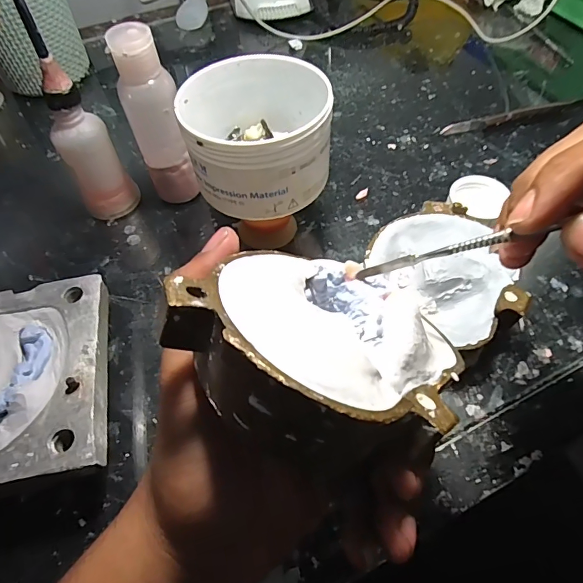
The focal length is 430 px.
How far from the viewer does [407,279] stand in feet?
0.906

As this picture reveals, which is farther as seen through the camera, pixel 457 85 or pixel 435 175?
pixel 457 85

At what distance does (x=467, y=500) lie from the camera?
0.742 feet

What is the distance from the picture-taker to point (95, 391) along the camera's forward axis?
22.2 cm

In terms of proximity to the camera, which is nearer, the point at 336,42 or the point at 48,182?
the point at 48,182

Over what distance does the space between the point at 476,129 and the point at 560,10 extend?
0.260 metres

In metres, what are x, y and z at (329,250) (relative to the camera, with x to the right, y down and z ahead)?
(0.029, -0.030, 0.319)

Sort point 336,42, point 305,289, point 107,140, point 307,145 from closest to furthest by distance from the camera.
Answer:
point 305,289 < point 307,145 < point 107,140 < point 336,42

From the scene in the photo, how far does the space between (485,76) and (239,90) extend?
297mm

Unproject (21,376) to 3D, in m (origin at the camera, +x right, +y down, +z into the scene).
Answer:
(-0.139, 0.044, 0.220)

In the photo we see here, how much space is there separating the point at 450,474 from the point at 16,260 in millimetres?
331

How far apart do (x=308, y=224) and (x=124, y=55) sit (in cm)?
16.5

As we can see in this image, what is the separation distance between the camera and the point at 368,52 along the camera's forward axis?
18.85 inches

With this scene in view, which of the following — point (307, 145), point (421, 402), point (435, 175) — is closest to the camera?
point (421, 402)

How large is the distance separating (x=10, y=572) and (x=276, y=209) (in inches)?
9.37

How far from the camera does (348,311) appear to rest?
0.579ft

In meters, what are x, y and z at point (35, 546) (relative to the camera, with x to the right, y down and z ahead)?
(-0.131, 0.131, 0.219)

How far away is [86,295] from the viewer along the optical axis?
25.4 centimetres

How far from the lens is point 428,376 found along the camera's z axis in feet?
0.503

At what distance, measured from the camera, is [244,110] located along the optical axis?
303 mm

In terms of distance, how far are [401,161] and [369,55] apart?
0.183 meters

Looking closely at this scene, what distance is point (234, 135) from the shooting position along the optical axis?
31.2 cm

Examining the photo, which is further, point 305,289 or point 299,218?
point 299,218
